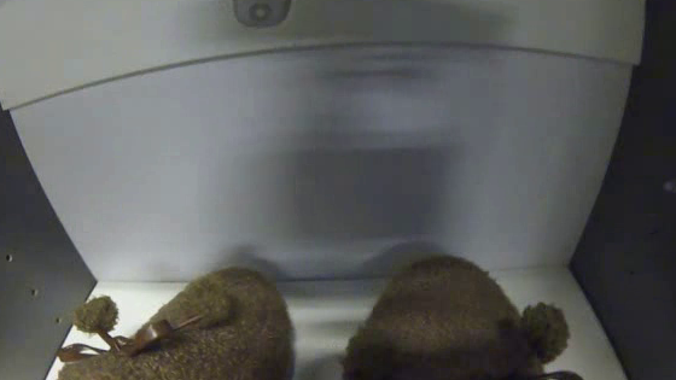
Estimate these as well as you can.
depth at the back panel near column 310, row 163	19.8 centimeters
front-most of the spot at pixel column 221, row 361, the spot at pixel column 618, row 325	the spot at pixel column 221, row 361
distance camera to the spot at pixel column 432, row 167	19.7 centimeters
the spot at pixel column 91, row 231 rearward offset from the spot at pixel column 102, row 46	6.6 centimeters
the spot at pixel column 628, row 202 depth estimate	16.8 centimeters
